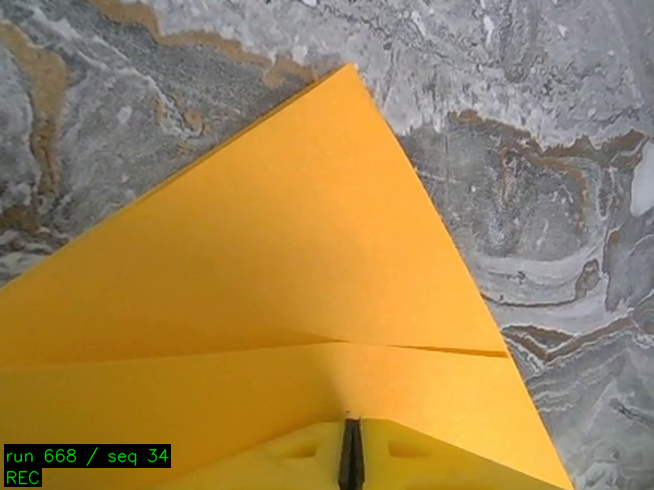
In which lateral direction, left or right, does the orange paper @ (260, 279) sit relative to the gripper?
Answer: left
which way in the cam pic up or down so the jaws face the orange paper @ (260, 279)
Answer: In the picture, up.
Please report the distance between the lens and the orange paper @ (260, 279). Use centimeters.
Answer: About 8.3 cm.
